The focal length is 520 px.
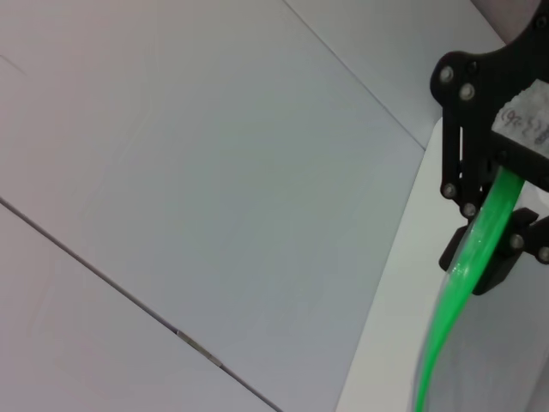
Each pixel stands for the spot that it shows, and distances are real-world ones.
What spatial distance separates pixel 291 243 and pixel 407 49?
354mm

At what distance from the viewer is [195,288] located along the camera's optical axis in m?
0.42

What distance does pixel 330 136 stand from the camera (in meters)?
0.57

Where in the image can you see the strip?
(448, 296)

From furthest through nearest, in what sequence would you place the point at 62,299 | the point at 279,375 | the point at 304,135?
the point at 304,135, the point at 279,375, the point at 62,299

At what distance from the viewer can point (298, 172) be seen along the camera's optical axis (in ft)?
1.72

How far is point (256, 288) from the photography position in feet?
1.50

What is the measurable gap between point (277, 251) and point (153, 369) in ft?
0.51

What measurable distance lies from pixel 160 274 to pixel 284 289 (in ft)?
0.40

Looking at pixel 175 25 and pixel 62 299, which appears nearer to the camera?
pixel 62 299

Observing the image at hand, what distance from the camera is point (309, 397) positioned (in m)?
0.46

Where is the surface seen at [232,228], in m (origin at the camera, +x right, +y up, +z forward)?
(-0.032, -0.018, 0.459)

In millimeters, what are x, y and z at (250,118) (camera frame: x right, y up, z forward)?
(-17, 87, 508)

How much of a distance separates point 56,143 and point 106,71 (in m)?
0.08

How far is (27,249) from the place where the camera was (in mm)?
358

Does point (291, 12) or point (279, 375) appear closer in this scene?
point (279, 375)

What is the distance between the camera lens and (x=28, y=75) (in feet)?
1.29

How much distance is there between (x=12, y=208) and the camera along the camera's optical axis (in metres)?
0.36
